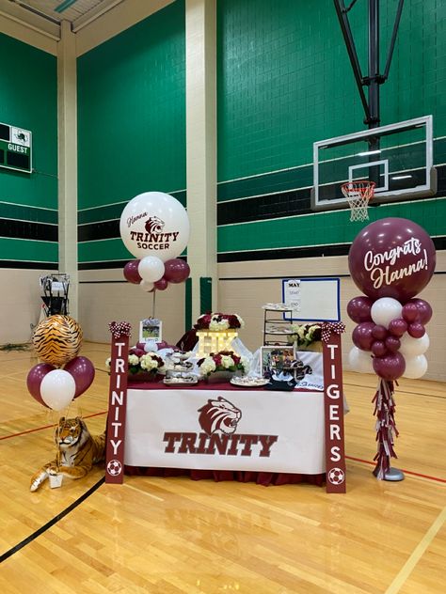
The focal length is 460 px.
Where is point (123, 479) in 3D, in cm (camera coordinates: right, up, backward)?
(-62, -114, -285)

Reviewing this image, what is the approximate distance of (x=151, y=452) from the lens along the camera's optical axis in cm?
283

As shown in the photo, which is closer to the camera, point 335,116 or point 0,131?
point 335,116

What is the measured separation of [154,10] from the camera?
9.30m

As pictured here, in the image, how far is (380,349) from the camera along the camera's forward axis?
271 cm

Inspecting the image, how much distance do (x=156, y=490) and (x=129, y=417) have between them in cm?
46

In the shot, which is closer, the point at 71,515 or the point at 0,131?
the point at 71,515

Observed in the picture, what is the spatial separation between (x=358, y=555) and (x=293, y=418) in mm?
827

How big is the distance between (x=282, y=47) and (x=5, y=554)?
7925 millimetres

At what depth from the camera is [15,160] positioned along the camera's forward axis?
1000 cm

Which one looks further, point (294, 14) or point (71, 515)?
point (294, 14)

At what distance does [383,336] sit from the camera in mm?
2705

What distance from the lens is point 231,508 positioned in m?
2.49

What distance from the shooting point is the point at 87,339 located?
11.1 metres

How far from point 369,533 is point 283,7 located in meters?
8.03

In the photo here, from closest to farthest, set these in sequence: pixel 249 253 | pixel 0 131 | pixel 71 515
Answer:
pixel 71 515, pixel 249 253, pixel 0 131

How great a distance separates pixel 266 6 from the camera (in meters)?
7.78

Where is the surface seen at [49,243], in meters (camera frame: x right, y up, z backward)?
(-4.10, 1.26, -10.77)

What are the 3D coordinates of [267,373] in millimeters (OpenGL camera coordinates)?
(302, -519, -3080)

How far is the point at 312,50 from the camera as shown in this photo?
7.25 meters

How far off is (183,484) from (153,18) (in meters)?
9.58

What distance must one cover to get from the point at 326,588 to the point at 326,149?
629 centimetres

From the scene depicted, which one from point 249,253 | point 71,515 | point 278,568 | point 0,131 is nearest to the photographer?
point 278,568
